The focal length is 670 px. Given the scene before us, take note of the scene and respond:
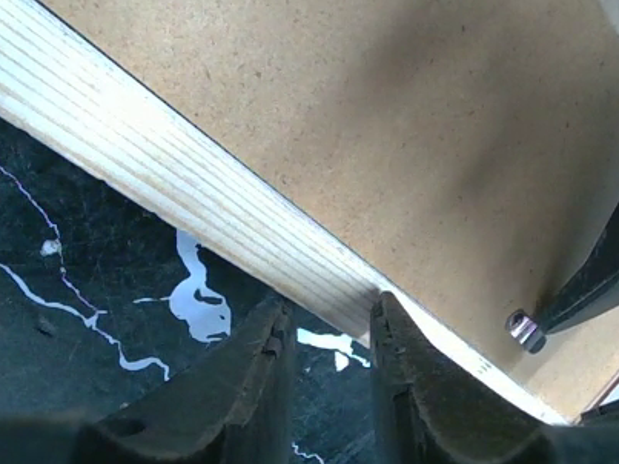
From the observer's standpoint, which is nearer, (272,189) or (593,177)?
(272,189)

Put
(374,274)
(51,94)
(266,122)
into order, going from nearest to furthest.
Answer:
(51,94) < (266,122) < (374,274)

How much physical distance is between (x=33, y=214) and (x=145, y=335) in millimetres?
39

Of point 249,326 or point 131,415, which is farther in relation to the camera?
point 249,326

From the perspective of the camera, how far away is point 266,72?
0.394ft

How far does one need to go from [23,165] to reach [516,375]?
0.538ft

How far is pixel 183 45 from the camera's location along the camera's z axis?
111 mm

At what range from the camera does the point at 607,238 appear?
157mm

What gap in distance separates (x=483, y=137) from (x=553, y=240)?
0.05 metres

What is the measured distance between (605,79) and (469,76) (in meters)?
0.05

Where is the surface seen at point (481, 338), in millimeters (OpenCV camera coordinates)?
(51, 32, 195)

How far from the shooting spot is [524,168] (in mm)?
167

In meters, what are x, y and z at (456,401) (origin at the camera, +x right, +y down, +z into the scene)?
(0.019, 0.021, 0.083)

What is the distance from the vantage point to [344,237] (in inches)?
5.88

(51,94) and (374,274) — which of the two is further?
(374,274)

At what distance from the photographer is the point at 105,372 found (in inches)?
5.78

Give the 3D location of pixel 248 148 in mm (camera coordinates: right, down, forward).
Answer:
(-11, -16, 126)

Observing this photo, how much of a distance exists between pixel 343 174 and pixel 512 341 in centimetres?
9.6

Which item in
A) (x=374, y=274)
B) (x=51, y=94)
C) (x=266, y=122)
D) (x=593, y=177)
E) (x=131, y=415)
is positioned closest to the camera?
(x=131, y=415)

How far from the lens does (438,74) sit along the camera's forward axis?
0.14 metres

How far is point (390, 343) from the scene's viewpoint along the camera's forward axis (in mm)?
107

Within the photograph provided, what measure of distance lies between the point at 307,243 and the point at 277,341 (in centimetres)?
3.4

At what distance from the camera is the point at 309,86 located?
0.413 ft
